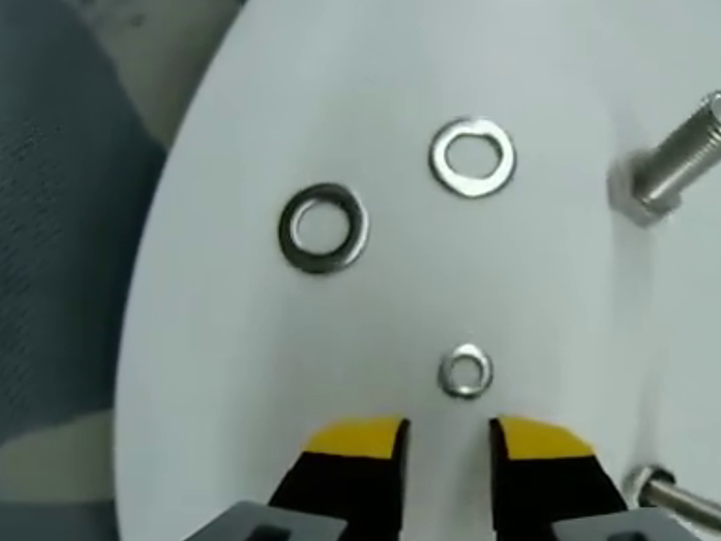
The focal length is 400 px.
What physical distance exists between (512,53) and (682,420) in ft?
0.60

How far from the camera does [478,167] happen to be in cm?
14.8

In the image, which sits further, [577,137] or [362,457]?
[577,137]

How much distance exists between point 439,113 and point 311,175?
0.06 meters

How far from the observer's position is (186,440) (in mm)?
143

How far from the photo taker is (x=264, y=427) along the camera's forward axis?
140 millimetres

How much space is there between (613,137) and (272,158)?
151mm

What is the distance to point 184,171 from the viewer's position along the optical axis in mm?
171

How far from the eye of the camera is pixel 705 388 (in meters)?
0.11

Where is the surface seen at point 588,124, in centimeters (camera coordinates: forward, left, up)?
(14.5, -9.9, 6.4)

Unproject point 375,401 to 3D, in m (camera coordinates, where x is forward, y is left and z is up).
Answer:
(0.135, -0.004, -0.046)

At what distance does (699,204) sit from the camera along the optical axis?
12.8cm

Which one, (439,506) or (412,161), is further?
(412,161)

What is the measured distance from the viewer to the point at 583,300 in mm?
130

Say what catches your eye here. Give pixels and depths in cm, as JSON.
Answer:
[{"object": "small washer", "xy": [463, 371], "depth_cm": 13.3}]

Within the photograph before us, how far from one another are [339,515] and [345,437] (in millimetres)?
29

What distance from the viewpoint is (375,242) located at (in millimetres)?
148

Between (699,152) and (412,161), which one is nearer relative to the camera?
(699,152)
